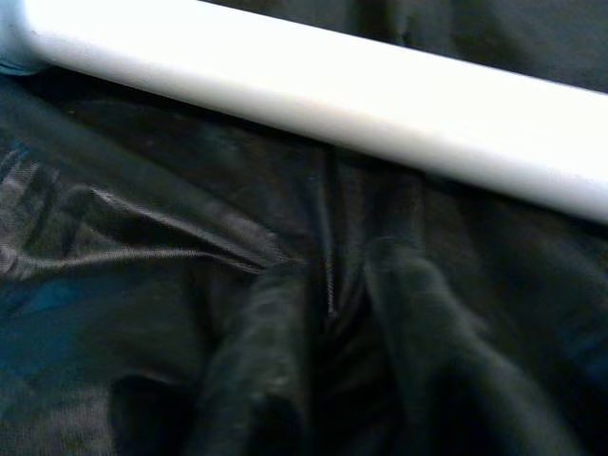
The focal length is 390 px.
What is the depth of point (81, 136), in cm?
11.0
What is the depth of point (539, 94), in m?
0.08
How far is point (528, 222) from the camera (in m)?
0.10
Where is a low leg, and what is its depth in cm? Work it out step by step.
Location: (380, 96)
Edge pixels: (298, 134), (324, 29)
Size in the image = √((324 − 298)² + (134 − 29)²) = 108 px
Real size ≈ 2.5 cm
Depth = focal length × real size ÷ size in the image = 390 × 2.5 ÷ 108 = 9.0 cm
